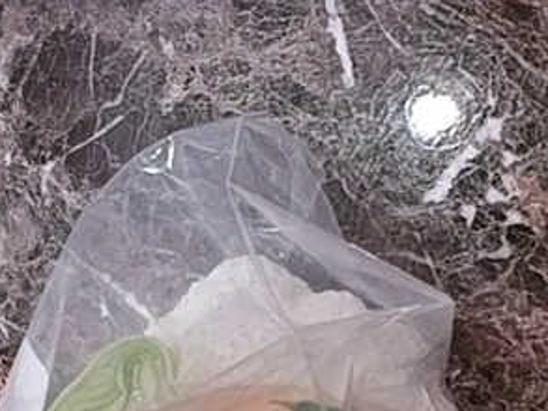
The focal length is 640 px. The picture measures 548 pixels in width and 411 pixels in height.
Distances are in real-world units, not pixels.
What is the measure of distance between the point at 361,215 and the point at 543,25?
0.10 m

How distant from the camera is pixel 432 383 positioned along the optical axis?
0.21 m

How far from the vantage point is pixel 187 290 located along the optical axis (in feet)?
0.85

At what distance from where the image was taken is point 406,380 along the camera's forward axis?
205 mm

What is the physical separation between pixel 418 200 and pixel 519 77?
0.06 meters

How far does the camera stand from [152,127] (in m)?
0.29

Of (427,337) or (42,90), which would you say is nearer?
(427,337)

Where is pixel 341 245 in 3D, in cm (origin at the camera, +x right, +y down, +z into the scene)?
(2.5, 1.5, 23.4)

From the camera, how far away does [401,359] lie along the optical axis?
20.7 centimetres

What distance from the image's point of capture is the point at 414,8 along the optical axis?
0.23 m

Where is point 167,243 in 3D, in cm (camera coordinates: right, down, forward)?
(-4.6, 1.6, 27.4)

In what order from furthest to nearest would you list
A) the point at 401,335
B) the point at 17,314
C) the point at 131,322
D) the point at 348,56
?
the point at 17,314
the point at 131,322
the point at 348,56
the point at 401,335

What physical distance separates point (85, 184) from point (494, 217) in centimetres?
20.3

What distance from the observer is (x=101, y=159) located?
0.31 metres

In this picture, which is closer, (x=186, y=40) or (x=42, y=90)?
(x=186, y=40)

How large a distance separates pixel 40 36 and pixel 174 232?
169 mm

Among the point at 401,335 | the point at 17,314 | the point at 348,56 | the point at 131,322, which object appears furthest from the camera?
the point at 17,314

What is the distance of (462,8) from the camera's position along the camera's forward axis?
0.22m

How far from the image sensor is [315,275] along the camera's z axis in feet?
0.75

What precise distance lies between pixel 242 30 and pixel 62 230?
0.462 ft

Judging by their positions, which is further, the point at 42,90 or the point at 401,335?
the point at 42,90

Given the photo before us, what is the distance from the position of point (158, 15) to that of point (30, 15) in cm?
11.4

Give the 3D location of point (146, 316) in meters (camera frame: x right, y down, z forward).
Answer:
(-0.056, 0.048, 0.273)
